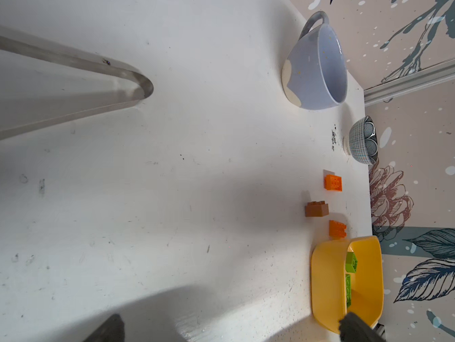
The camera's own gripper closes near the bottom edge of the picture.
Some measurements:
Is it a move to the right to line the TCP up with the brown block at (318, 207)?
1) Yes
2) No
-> 1
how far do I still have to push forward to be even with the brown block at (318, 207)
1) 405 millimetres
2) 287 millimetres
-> 2
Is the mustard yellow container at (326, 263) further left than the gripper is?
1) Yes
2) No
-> 2
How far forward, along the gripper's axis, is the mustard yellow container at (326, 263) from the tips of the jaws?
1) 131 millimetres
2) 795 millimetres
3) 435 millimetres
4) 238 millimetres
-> 4
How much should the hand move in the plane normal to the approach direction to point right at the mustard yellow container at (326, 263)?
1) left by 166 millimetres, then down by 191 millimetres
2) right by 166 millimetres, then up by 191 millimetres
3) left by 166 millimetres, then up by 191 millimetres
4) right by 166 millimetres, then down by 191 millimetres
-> 4
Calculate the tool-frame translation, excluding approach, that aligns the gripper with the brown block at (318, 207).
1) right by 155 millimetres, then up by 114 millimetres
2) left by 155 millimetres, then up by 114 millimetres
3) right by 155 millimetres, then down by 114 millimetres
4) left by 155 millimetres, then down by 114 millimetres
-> 3
